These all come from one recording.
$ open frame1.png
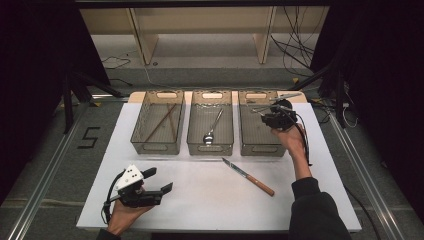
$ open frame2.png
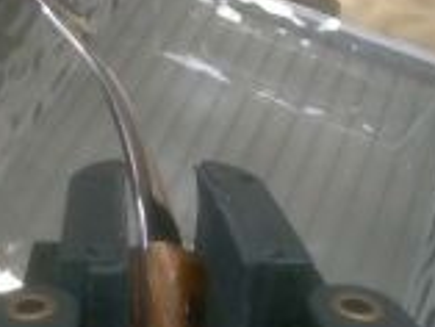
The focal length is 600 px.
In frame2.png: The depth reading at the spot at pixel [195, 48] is 26.3 cm.
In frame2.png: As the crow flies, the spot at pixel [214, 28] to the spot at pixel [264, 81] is 3.4 cm.
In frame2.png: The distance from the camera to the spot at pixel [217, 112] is 24.8 cm.
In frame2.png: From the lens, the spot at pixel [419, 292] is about 21.5 cm away.
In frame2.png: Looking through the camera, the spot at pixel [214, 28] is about 26.9 cm away.
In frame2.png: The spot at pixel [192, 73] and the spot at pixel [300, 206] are 7.1 cm apart.
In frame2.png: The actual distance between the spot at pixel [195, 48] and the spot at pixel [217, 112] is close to 3.4 cm.
